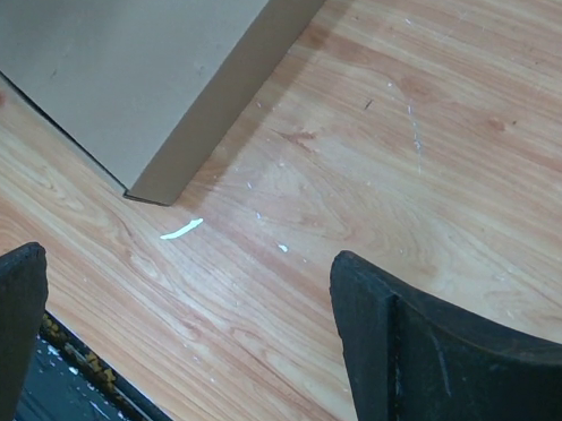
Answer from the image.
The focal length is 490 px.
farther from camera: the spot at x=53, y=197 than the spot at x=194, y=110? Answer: Yes
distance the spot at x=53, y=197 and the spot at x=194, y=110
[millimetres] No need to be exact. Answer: Around 158 millimeters
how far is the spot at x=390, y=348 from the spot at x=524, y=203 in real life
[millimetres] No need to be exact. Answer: Around 216 millimeters
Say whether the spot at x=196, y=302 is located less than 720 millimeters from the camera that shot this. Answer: Yes
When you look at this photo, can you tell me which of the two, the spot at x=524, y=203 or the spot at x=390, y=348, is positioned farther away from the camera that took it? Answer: The spot at x=524, y=203
